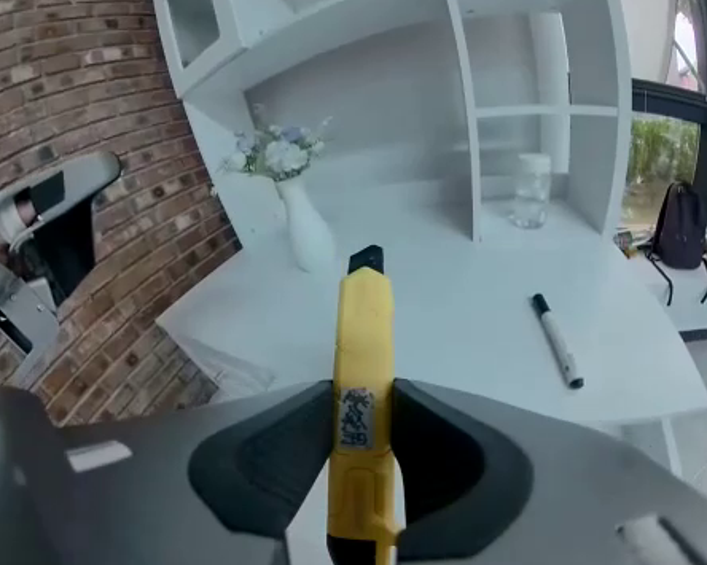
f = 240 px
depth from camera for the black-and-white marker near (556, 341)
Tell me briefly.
23.0 cm.
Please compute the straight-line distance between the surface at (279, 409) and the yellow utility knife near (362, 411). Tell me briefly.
Best guess: 3.9 cm.
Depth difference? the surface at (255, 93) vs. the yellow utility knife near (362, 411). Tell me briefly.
58.4 cm.
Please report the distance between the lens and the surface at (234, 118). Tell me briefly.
Estimated at 65.1 cm.
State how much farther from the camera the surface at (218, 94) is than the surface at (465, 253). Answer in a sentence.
The surface at (218, 94) sits 14.7 cm further back.
